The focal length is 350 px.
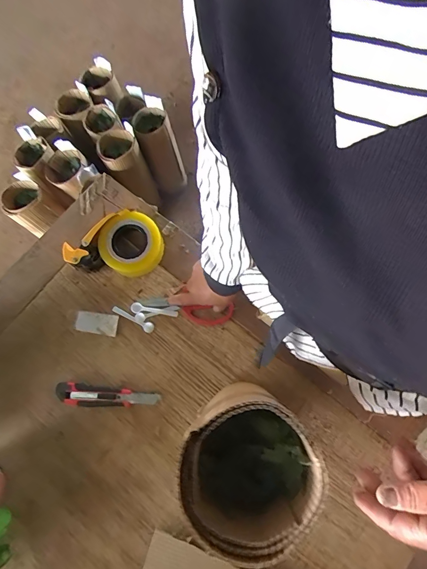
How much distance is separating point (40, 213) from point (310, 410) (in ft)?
3.236

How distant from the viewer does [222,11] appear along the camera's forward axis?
0.598ft

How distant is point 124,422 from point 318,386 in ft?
1.196

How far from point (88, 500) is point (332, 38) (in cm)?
73.0

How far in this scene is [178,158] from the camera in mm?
1377

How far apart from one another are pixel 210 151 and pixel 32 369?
1.746 feet

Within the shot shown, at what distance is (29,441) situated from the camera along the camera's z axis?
64.1cm

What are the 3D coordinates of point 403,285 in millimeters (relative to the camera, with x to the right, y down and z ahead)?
(104, 1, 194)

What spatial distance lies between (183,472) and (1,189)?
1.911m

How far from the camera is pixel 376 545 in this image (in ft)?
1.986

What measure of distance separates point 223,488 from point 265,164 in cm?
34.0

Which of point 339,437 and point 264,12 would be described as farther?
point 339,437

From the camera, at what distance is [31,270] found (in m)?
0.733

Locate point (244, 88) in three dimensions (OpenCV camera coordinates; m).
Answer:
(0.018, -0.113, 0.203)

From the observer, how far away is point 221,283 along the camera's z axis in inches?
22.04

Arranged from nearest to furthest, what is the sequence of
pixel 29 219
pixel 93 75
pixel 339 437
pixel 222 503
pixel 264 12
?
pixel 264 12, pixel 222 503, pixel 339 437, pixel 29 219, pixel 93 75

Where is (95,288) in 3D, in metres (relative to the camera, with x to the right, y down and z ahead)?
(-0.238, 0.009, 0.716)

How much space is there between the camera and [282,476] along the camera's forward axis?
39.9 cm

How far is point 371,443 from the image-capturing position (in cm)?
64.2

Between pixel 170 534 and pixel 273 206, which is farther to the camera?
pixel 170 534

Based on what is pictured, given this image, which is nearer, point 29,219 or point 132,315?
point 132,315

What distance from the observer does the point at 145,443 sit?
636 mm

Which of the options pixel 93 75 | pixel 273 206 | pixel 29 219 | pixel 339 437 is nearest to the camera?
pixel 273 206
